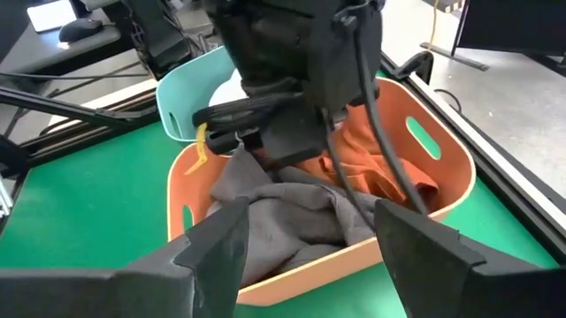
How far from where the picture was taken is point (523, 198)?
319 mm

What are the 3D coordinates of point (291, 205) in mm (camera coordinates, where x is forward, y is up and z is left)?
(297, -47, -5)

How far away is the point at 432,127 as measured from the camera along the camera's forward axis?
0.298 meters

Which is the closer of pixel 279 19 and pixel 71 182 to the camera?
pixel 279 19

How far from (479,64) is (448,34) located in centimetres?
38.3

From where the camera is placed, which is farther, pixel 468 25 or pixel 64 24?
pixel 468 25

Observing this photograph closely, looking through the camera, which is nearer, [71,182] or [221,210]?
[221,210]

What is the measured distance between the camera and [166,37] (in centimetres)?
47.4

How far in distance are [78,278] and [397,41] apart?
230.4 centimetres

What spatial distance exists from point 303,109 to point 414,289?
0.554 feet

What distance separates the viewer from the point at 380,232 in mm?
100

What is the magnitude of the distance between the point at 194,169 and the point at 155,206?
18.3cm

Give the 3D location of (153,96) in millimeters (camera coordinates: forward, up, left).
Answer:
(610, 136, 286)

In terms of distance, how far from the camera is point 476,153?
1.204ft

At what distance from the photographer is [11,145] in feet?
1.775

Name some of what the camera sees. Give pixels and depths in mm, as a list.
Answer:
- orange basket (442, 177): 293 mm

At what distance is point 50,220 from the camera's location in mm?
475

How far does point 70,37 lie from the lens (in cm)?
76.9
